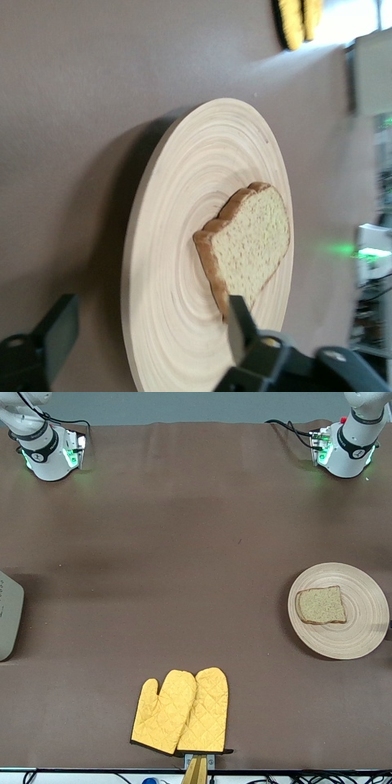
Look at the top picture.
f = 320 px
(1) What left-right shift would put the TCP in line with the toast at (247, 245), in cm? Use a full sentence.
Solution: Measured sideways from the fingers, the position of the toast at (247, 245) is 8.9 cm right.
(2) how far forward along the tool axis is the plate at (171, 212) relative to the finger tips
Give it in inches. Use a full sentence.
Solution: The plate at (171, 212) lies ahead of the gripper tips, along the gripper axis, by 3.9 in.
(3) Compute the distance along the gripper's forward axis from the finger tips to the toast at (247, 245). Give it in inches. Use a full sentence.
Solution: The approach depth from the fingertips to the toast at (247, 245) is about 6.8 in.
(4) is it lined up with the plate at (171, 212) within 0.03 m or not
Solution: no
